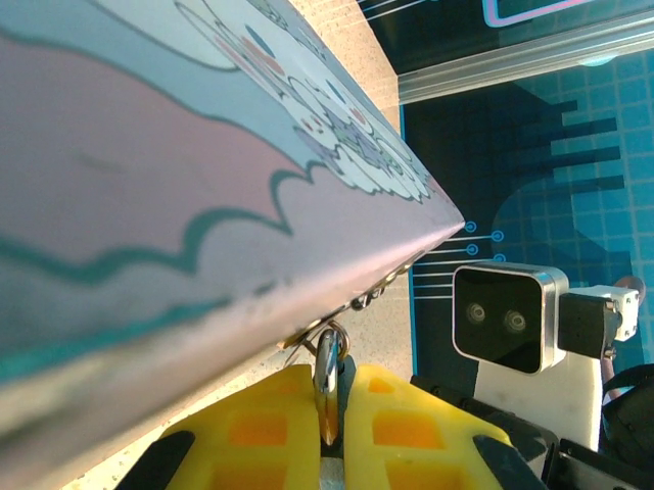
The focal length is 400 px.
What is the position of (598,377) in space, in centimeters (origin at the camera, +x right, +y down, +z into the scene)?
(10.8, 5.3, 15.7)

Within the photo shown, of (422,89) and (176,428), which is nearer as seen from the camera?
(176,428)

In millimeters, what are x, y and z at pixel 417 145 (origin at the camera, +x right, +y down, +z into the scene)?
(157, -172, 691)

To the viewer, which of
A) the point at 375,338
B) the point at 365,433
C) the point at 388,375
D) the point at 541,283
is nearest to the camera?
the point at 365,433

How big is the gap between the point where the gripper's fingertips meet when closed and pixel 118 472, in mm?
115

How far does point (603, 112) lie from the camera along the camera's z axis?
22.57 inches

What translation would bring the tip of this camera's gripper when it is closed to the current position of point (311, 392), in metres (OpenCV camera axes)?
(-0.004, -0.005, -0.015)

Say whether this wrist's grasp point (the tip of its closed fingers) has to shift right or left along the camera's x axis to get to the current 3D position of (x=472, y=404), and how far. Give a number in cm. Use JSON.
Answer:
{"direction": "right", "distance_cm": 6.3}

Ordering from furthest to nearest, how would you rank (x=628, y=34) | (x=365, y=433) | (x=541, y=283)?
(x=628, y=34) > (x=541, y=283) > (x=365, y=433)

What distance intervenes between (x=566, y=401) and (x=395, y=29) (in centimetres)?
55.4

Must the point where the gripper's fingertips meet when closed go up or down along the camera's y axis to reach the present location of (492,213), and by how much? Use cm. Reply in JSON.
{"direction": "up", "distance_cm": 8.2}

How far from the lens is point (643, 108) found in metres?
0.553

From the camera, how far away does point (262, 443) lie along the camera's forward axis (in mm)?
63

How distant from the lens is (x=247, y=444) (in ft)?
0.202

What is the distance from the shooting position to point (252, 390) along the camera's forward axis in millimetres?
78

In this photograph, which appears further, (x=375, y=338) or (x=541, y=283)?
(x=375, y=338)

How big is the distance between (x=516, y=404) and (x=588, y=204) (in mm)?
512

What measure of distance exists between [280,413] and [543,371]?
0.141 m

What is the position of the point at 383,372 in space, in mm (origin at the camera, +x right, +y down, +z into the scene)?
(12, 28, 87)

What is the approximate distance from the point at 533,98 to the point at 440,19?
0.195 metres

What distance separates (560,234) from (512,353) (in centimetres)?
49.7

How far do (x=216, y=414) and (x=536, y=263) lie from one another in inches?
24.27

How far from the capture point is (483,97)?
64.8cm

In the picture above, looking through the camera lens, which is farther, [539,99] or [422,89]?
[422,89]

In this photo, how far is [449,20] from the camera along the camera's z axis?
554 millimetres

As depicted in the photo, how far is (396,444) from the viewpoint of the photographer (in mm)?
64

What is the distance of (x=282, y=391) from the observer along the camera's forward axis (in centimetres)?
7.7
